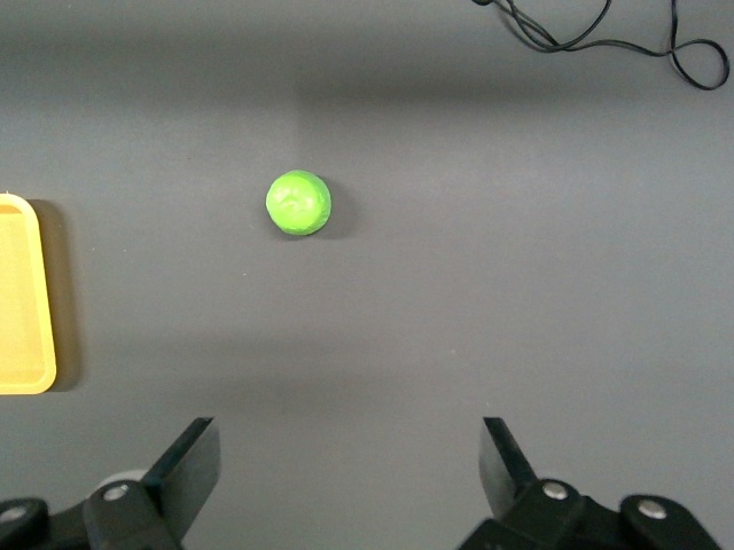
[request] Along the viewing direction, how far away is the spot at (343, 313), in cm?
[reply] 58.4
[request] Depth estimate for the spot at (577, 465), please. [cm]
[reply] 60.3
[request] Tell me the distance between the camera and the spot at (694, 351). [cm]
[reply] 57.2
[request] Estimate the camera's range to the spot at (125, 32). [cm]
[reply] 54.3
